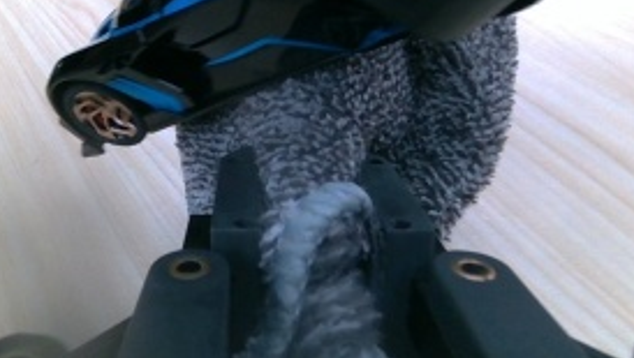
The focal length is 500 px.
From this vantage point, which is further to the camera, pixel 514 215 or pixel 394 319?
pixel 514 215

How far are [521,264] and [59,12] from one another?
301mm

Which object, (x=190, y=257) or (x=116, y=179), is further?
(x=116, y=179)

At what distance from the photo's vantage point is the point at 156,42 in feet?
0.32

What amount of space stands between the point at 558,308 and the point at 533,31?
143 mm

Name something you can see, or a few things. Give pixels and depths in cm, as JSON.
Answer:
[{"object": "cloth", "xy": [311, 308], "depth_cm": 8.4}]

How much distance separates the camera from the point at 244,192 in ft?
0.28

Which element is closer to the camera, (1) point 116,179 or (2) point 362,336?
(2) point 362,336

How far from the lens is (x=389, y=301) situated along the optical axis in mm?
82

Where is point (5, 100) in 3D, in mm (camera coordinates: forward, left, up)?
(263, 175, 44)

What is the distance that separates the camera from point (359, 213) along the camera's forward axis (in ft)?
0.28

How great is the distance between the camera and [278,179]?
8.9cm

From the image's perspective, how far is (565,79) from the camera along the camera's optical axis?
242 millimetres

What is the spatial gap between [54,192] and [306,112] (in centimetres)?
18.1

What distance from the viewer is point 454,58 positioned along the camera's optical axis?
97 millimetres

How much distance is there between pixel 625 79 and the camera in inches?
9.44

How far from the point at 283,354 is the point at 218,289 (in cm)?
2.2

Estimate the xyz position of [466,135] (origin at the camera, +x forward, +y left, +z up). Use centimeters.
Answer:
(10.1, -2.9, 0.9)
